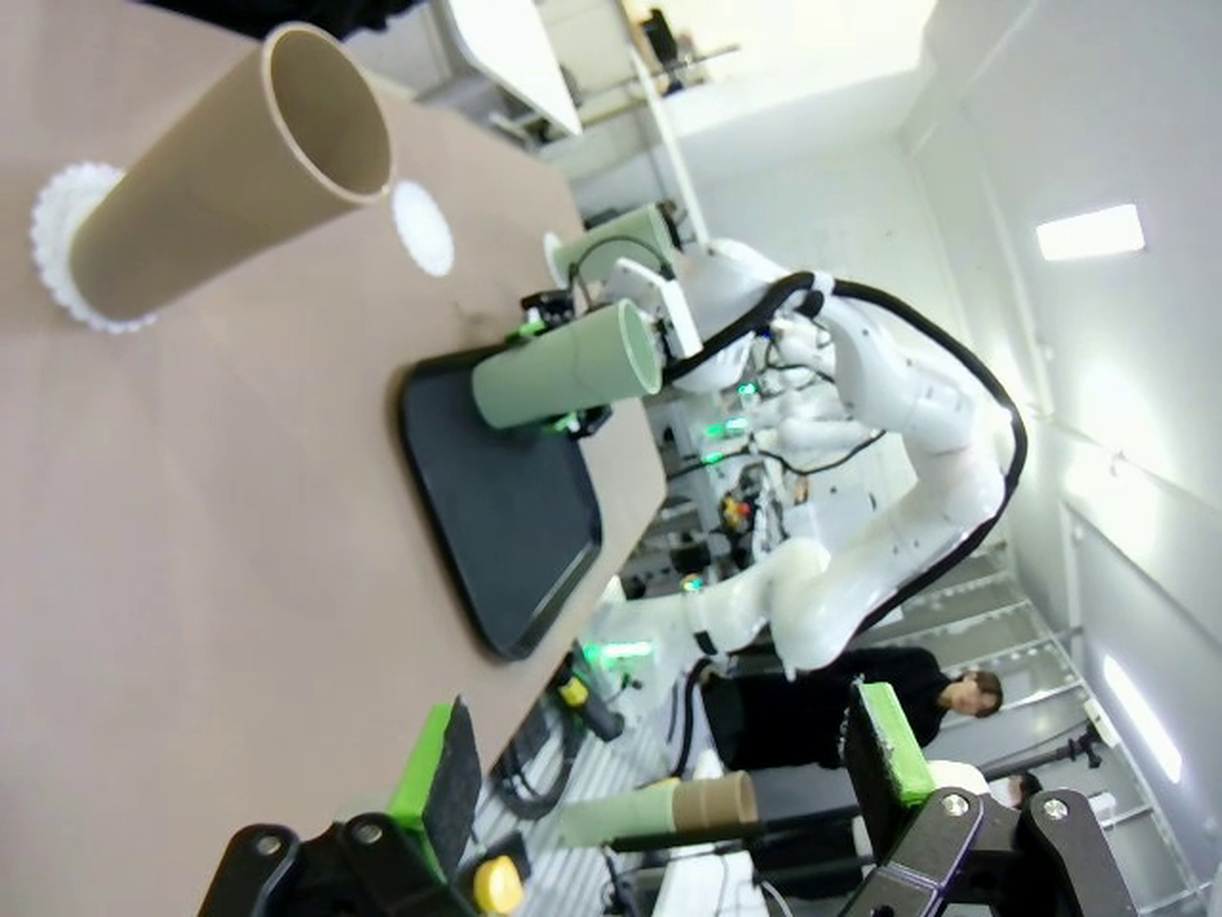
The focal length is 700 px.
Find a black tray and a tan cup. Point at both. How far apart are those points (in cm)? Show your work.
Black tray: at (510, 501), depth ≈ 65.1 cm
Tan cup: at (281, 151), depth ≈ 21.0 cm
Difference across the image ≈ 14.5 cm
Depth difference = 65.1 − 21.0 = 44.1 cm
Distance = √(difference across the image² + depth difference²) = √(14.5² + 44.1²) = 46.4 cm
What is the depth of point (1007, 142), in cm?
309.9
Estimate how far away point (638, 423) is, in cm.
116.3
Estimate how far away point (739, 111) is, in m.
3.638
